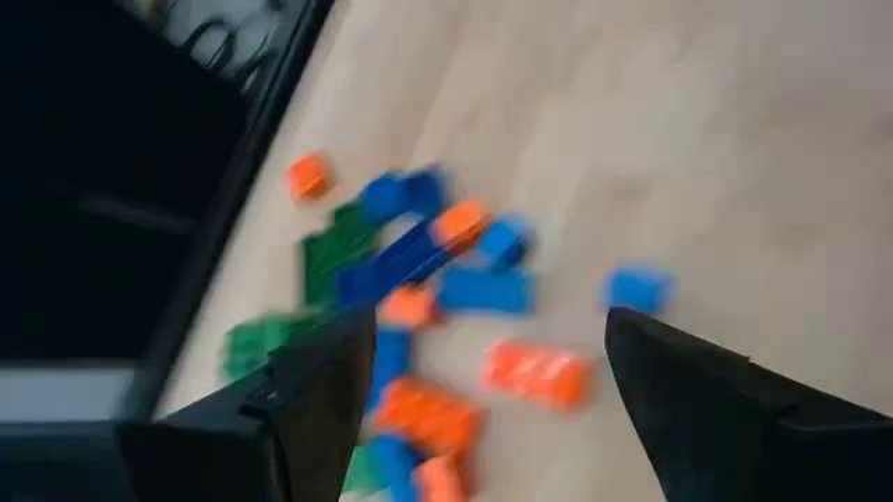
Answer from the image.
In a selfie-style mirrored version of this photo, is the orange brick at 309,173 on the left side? No
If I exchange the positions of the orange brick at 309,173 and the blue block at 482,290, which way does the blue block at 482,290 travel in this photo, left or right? Left
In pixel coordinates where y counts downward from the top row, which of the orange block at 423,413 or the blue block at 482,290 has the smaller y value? The blue block
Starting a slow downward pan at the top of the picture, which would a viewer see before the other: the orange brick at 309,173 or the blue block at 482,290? The orange brick
